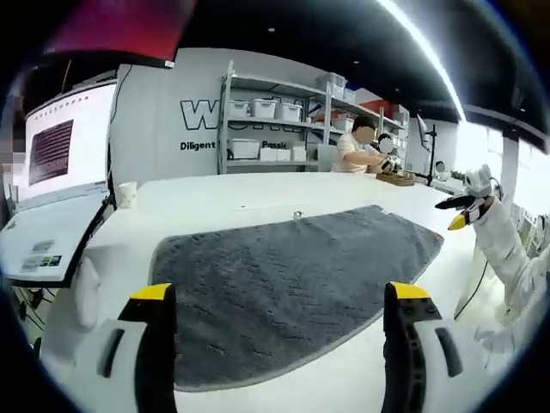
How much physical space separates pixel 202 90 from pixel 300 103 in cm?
168.1

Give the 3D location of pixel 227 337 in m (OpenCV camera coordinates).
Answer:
(-0.060, 0.152, 0.166)

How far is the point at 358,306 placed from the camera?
0.217 meters

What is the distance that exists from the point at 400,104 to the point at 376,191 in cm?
500.0

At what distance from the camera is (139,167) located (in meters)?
1.981

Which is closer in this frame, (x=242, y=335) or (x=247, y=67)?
(x=242, y=335)

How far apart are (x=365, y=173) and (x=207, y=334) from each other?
185.6 centimetres

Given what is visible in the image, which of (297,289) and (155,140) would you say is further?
(155,140)

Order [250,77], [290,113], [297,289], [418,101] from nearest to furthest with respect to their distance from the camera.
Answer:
[297,289] → [250,77] → [290,113] → [418,101]

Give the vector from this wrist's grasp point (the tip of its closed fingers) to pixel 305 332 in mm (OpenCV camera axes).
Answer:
(35, 102, 57)

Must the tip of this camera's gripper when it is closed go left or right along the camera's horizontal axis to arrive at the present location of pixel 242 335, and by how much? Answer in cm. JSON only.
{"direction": "left", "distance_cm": 4.0}

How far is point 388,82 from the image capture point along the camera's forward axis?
272.9 centimetres

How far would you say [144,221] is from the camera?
0.419 m

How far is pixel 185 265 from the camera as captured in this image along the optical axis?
0.279 meters

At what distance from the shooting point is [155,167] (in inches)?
84.01

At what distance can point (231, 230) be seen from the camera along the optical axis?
0.419 meters

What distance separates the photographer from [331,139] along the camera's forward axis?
311.8cm

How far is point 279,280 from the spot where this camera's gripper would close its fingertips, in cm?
16.1

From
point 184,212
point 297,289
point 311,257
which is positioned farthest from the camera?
point 184,212

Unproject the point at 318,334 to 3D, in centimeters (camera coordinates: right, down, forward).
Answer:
(4.8, 15.5, 17.9)

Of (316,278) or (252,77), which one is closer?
(316,278)

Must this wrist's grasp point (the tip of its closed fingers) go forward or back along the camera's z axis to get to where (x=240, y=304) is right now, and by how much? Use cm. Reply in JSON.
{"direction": "forward", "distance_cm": 9.5}

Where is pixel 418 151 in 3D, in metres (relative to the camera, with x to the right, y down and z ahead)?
(4.232, -1.682, 4.102)

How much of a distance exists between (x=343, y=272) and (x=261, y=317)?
0.165 metres

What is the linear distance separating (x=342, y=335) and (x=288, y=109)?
8.145 feet

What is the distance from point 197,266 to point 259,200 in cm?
38.5

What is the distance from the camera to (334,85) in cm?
239.3
